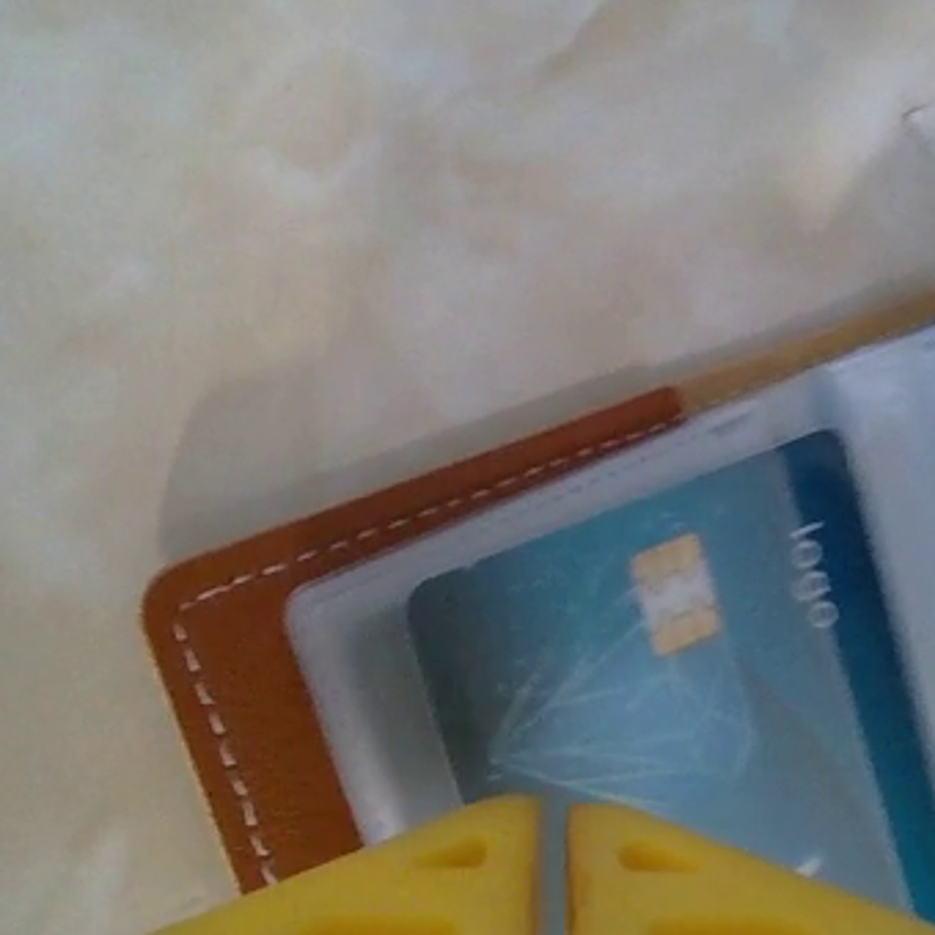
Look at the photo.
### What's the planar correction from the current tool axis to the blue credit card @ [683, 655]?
Move 0.013 m to the right and 0.004 m up.

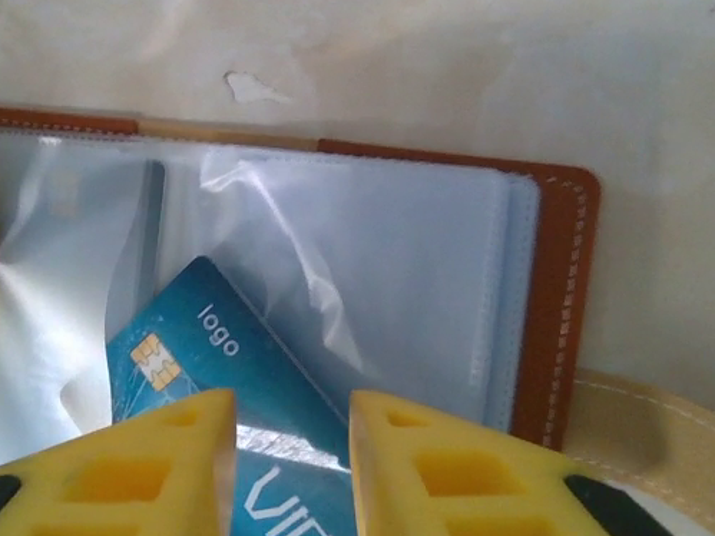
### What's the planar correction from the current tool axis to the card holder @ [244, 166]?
Move 0.011 m to the left and 0.025 m up.

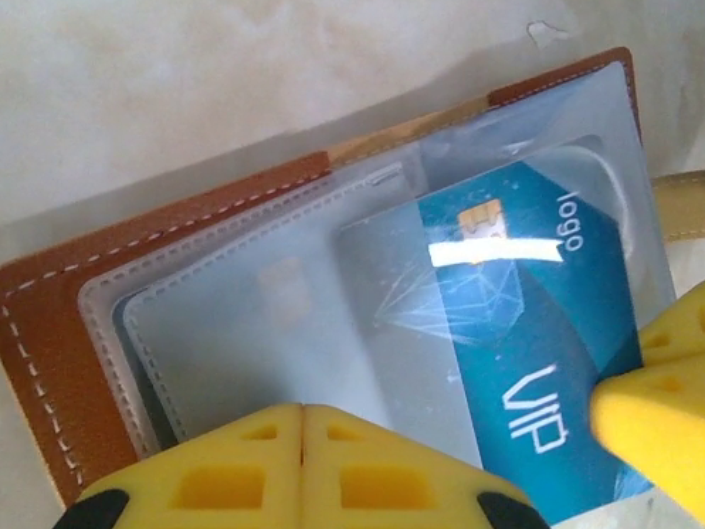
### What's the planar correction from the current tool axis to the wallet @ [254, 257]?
Move 0.008 m to the left and 0.029 m up.

